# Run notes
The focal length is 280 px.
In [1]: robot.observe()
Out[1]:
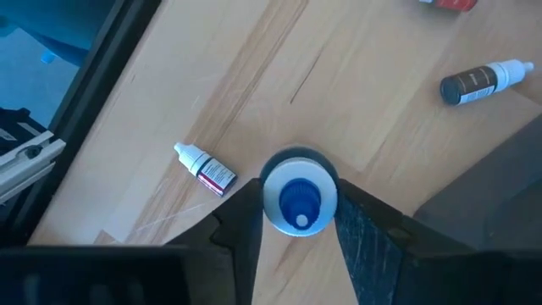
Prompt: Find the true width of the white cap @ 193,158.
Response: ~15 mm

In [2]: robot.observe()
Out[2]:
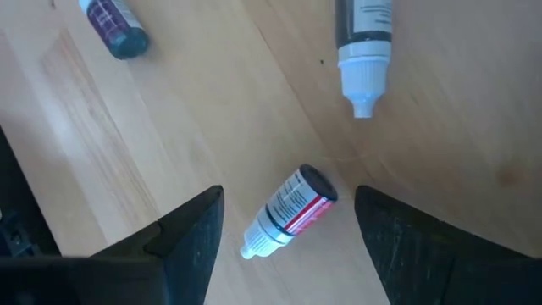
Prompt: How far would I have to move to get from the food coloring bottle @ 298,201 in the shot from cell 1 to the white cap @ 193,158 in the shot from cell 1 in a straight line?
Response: ~112 mm

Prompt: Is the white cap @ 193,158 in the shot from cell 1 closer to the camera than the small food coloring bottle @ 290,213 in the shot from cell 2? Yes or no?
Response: no

